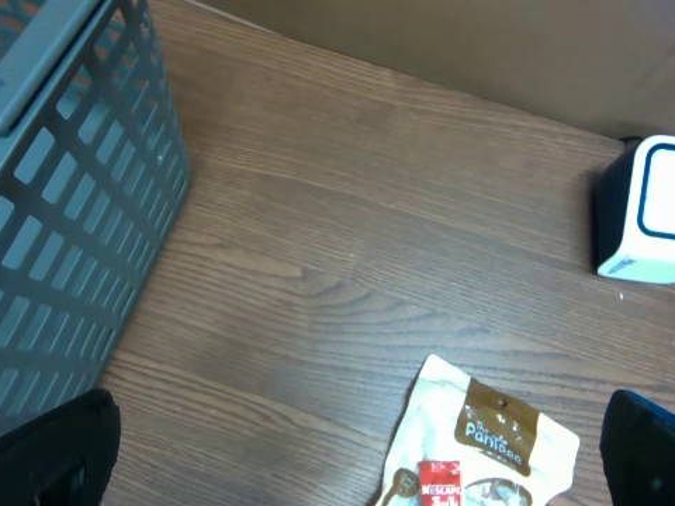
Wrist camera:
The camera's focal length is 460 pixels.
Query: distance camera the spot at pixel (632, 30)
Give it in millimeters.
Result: 384 mm.
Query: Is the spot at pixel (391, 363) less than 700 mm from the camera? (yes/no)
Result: Yes.
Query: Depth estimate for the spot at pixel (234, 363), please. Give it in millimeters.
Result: 410 mm.
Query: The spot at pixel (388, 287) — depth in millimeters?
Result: 437 mm.
